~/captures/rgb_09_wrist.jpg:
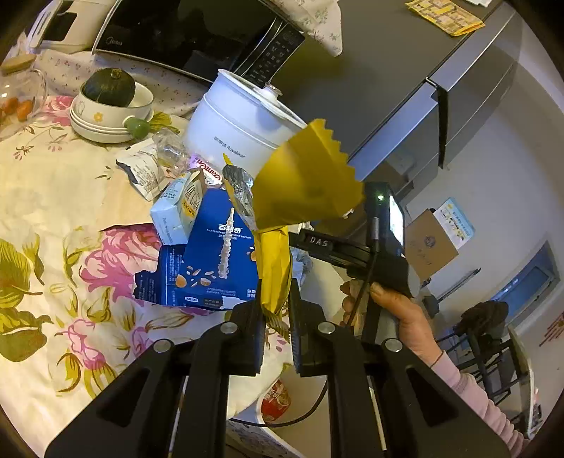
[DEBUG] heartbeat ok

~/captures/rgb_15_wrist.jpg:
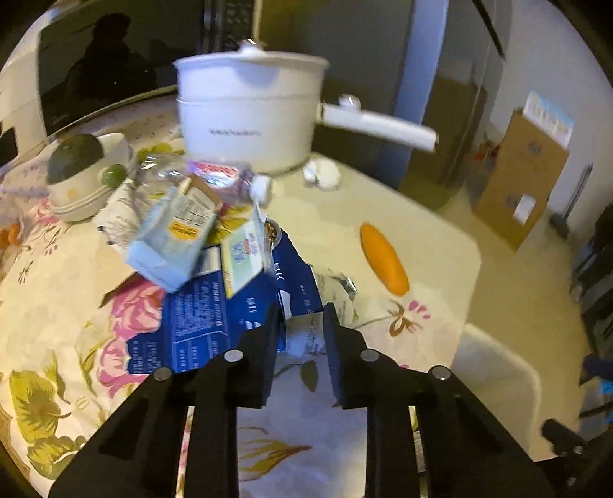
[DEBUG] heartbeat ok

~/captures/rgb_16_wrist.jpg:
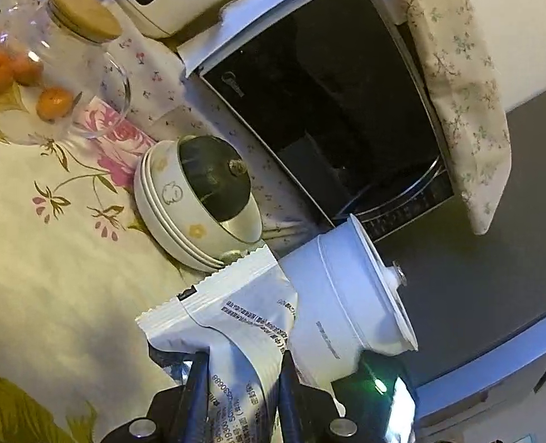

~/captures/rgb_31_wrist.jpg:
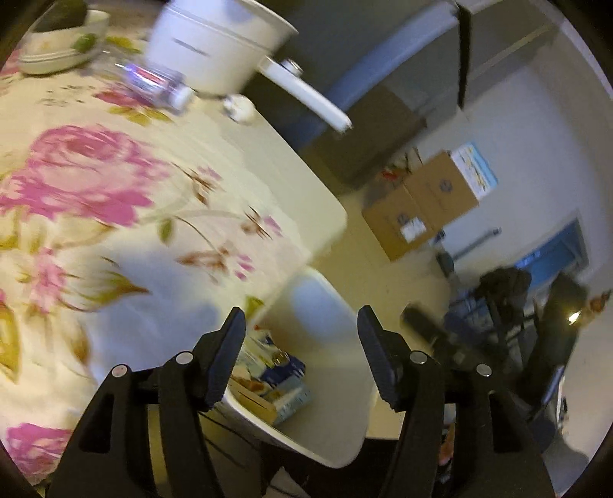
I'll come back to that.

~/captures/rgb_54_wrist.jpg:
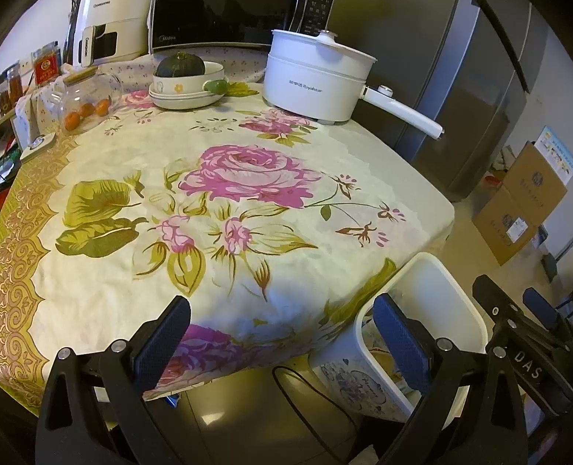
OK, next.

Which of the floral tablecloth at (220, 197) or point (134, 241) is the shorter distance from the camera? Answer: Point (134, 241)
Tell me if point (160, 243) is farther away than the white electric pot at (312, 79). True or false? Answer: False
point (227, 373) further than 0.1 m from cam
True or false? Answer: True
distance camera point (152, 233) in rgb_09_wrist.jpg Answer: Around 0.232 m
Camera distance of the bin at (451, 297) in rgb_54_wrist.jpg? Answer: Around 0.300 m
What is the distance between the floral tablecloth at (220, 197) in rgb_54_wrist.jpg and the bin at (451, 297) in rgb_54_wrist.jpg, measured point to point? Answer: Around 0.389 m
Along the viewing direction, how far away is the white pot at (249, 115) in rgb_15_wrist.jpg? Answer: Around 0.242 m
